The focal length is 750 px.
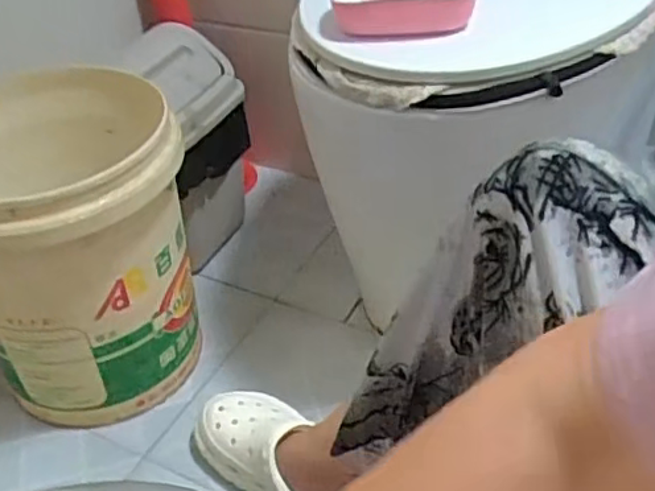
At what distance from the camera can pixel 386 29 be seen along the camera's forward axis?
0.660m

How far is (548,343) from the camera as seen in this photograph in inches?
10.64

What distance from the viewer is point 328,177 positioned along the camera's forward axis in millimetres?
824

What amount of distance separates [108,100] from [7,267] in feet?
0.901

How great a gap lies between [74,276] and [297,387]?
37.5 centimetres

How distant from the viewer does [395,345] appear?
23.49 inches

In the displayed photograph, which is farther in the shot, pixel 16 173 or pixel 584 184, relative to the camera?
pixel 16 173

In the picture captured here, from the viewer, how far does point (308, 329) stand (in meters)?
1.040

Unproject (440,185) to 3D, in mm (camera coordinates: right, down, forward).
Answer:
(114, -61, 769)

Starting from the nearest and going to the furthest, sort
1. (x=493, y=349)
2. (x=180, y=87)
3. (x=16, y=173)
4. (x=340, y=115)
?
(x=493, y=349) → (x=340, y=115) → (x=16, y=173) → (x=180, y=87)

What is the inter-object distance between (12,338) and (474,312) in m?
0.529

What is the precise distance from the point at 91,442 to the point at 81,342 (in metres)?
0.154

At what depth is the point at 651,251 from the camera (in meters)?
0.445

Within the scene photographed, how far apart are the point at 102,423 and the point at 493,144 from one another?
22.48 inches

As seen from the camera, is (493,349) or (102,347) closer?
(493,349)

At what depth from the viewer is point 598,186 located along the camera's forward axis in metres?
0.462

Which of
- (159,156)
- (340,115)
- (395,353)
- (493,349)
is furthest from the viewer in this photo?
(159,156)

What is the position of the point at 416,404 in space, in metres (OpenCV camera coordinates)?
(0.070, 0.126, 0.597)

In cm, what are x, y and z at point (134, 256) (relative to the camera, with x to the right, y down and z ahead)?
(-20.4, 1.2, 78.2)

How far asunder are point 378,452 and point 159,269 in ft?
1.067

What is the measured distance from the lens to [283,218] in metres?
1.251

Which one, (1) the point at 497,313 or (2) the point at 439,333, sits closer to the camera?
(1) the point at 497,313

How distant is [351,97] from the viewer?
0.661m
